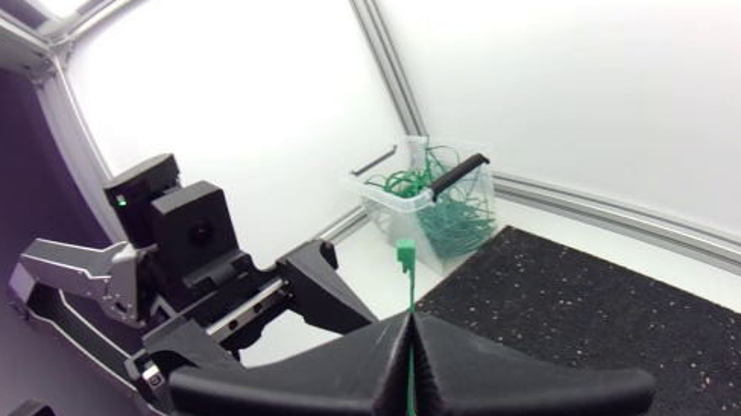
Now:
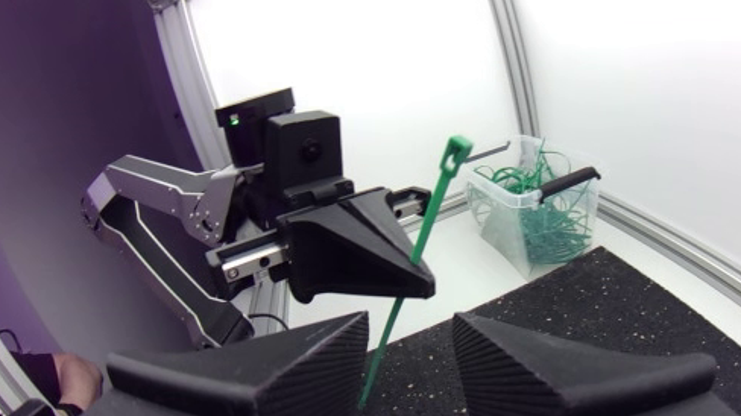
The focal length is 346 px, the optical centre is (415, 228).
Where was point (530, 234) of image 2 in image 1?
[433, 232]
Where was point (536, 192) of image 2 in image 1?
[427, 191]
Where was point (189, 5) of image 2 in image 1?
[66, 74]
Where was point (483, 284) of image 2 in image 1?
[401, 290]
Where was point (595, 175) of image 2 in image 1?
[484, 160]
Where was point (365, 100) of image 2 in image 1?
[253, 137]
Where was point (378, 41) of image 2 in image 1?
[251, 73]
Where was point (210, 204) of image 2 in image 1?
[118, 286]
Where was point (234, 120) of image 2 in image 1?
[121, 201]
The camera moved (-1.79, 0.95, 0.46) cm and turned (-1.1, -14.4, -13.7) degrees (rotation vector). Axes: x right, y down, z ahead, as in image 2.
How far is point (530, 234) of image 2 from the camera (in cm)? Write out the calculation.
Same point in image 1: (433, 232)
Lens distortion: small
With the camera's turn undone = (433, 232) rotated by (1.1, 14.4, 13.7) degrees = (522, 240)
Shift in x = 522 - 530 = -8 px, too small to triangulate
Depth: about 51.5 cm
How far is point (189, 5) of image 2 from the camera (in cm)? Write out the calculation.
Same point in image 1: (66, 74)
Lens distortion: too large to triangulate
Depth: about 51.4 cm
